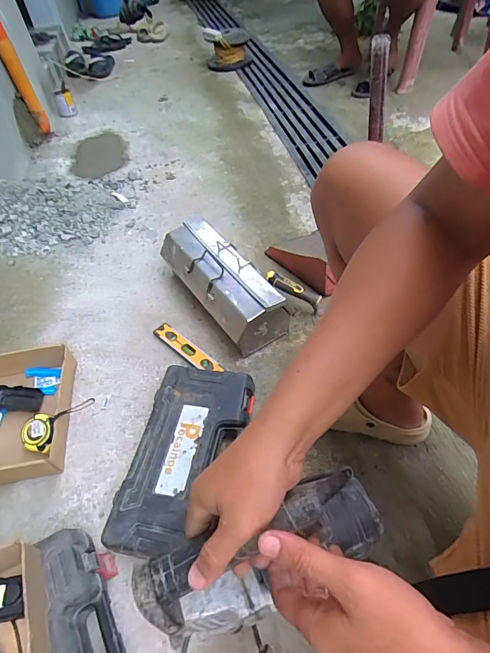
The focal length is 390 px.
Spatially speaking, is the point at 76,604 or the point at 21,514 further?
the point at 21,514

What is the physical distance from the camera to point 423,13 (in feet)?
4.56

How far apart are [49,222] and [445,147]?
1.24 m

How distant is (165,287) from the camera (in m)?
1.07

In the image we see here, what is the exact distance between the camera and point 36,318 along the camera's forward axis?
3.363 ft

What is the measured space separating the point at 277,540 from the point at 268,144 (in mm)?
1498

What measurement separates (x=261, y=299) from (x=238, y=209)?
54.2 cm

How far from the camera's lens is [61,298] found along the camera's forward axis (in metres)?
1.07

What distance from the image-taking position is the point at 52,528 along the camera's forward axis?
0.70m

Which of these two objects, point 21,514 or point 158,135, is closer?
point 21,514

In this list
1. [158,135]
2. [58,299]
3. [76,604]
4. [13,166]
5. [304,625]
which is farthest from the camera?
[158,135]

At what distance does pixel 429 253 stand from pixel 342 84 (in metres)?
1.74

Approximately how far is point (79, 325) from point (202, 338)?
322 mm

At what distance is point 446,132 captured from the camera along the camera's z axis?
0.910ft

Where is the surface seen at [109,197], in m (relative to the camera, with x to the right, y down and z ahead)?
(-0.453, -0.431, 1.323)

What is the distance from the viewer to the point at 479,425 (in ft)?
1.44

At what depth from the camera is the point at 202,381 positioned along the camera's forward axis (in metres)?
0.81

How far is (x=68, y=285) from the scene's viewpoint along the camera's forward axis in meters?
1.10

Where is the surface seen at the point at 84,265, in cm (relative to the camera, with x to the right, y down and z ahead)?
(-47.0, -17.8, 115.4)

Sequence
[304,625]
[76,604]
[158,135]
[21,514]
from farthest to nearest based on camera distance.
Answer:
[158,135]
[21,514]
[76,604]
[304,625]

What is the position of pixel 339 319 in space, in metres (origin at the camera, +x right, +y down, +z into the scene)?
(0.079, -0.006, 0.330)

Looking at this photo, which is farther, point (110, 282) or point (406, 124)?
point (406, 124)

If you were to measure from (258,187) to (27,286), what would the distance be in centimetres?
78.7
